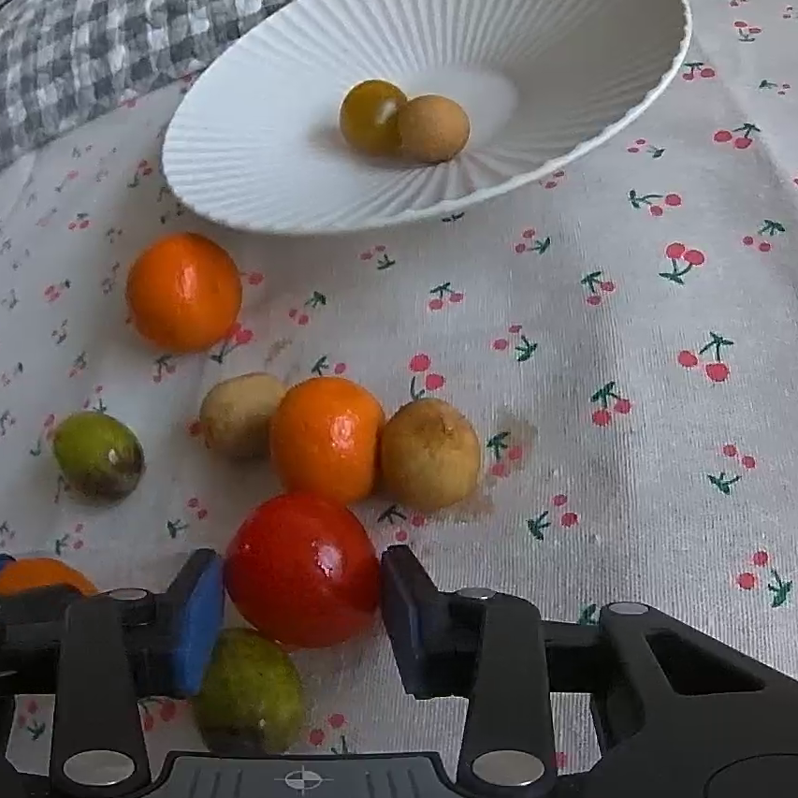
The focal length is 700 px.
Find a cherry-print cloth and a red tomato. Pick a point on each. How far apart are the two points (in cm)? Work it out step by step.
Cherry-print cloth: pixel (748, 359), depth ≈ 15.8 cm
Red tomato: pixel (301, 561), depth ≈ 13.4 cm
Gap in the image plane ≈ 12.5 cm
Depth gap = 15.8 − 13.4 = 2.4 cm
Total distance = √(gap in the image plane² + depth gap²) = √(12.5² + 2.4²) = 12.7 cm
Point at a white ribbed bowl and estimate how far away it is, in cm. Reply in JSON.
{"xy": [550, 38], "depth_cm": 24.9}
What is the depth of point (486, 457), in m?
0.179
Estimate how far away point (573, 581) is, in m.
0.149
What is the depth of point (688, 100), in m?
0.221
